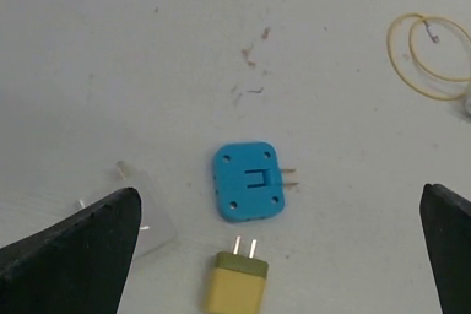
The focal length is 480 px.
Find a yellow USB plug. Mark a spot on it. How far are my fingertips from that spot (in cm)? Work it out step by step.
Where the fingertips would meet: pixel (281, 193), depth: about 14.8 cm
Yellow USB plug: pixel (239, 276), depth: about 35.4 cm
Forward = object depth - fingertip depth = 35.4 - 14.8 = 20.6 cm
Right of the fingertips: about -4.3 cm
Down from the fingertips: about 9.6 cm
Distance = sqrt(forward^2 + right^2 + down^2) = sqrt(20.6^2 + (-4.3)^2 + 9.6^2) = 23.1 cm
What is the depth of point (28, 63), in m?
0.387
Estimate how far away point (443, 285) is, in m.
0.128
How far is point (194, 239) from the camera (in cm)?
37.8
